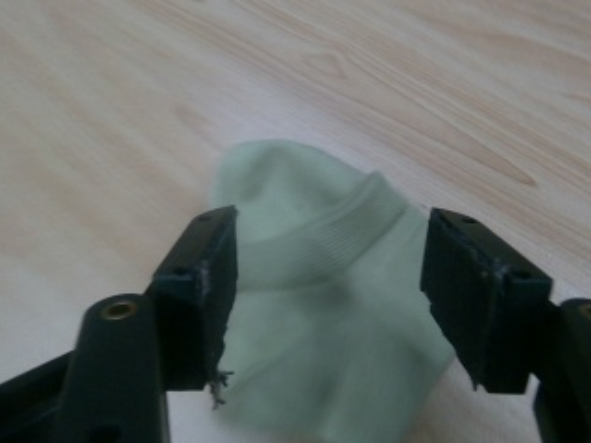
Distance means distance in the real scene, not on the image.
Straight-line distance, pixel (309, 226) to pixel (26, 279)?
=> It comes to 11.7 cm.
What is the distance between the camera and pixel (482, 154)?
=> Roughly 17.3 cm from the viewpoint.
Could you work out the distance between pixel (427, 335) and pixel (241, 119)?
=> Just about 12.1 cm.
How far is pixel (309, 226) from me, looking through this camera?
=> Roughly 16.4 cm.
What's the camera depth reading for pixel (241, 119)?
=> Roughly 18.4 cm.
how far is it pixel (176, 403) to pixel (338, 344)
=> Somewhere around 6.3 cm.
